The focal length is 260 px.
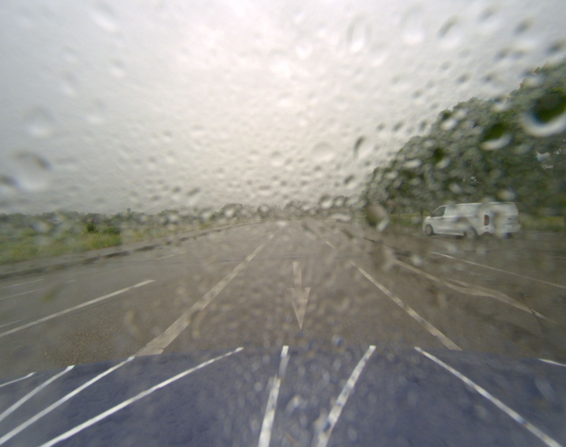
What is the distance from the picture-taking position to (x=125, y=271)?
29.4 feet

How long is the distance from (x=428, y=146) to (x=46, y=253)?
30706 millimetres

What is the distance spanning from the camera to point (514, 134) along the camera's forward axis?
15697 millimetres

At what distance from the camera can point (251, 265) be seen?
8739mm

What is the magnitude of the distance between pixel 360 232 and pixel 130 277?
16.4 meters

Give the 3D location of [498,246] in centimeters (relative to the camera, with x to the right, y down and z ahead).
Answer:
(958, 104, 1138)

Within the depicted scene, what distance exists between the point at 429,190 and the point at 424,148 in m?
8.11

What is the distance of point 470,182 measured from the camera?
23189 mm

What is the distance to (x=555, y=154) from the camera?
1664cm

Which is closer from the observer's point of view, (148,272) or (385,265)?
(385,265)

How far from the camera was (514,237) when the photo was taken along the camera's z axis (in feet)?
36.0

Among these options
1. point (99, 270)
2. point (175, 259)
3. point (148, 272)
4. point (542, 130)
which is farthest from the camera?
point (542, 130)

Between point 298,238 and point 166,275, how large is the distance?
10290mm

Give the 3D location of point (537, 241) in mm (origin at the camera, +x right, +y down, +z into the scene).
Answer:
(12933, 891, 12960)

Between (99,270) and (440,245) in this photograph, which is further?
(440,245)

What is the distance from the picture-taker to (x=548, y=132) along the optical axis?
560 inches

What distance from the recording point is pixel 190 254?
12.1m

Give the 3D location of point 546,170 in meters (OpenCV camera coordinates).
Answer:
(17.36, -3.46, 16.67)

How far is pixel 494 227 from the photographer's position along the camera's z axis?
11.5m

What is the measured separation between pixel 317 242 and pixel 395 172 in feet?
83.9

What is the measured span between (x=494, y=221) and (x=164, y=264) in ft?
46.5

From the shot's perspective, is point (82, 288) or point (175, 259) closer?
point (82, 288)

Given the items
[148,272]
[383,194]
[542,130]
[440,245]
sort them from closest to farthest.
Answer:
[148,272]
[440,245]
[542,130]
[383,194]
